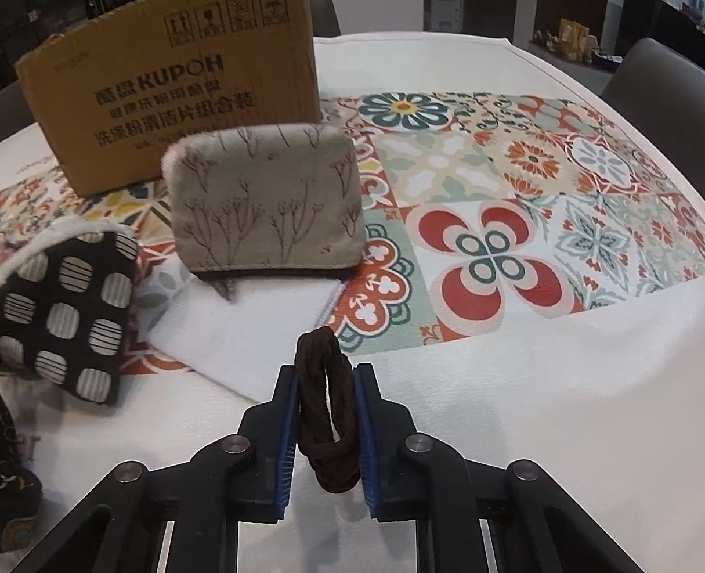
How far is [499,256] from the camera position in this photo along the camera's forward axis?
20.1 centimetres

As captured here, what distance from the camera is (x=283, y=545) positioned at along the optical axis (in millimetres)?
115

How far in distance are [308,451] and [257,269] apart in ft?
0.385

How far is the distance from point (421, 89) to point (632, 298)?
30.3 centimetres

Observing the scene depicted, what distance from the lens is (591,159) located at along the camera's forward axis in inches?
10.81

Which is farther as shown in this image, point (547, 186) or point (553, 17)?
point (553, 17)

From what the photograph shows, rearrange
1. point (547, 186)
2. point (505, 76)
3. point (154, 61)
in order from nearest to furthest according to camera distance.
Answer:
1. point (154, 61)
2. point (547, 186)
3. point (505, 76)

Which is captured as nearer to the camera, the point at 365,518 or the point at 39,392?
the point at 365,518

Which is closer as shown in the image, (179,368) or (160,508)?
(160,508)

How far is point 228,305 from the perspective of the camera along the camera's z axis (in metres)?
0.179

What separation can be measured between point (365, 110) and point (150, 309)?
0.263 m

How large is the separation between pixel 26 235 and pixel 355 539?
372 millimetres

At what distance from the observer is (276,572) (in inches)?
4.23

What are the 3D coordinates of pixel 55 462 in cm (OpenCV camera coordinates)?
(-15.6, 9.6, 12.4)

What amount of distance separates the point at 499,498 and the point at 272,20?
260 mm

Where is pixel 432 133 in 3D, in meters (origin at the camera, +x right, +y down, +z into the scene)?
(0.072, -0.134, 0.289)

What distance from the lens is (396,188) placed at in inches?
9.47

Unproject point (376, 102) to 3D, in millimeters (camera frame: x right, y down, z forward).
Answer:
(27, -186, 329)

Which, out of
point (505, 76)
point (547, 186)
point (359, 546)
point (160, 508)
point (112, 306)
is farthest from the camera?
point (505, 76)

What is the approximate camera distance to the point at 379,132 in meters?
0.289

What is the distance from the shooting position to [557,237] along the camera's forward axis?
0.693 feet

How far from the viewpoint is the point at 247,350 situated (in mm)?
165

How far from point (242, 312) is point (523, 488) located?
15.1 cm
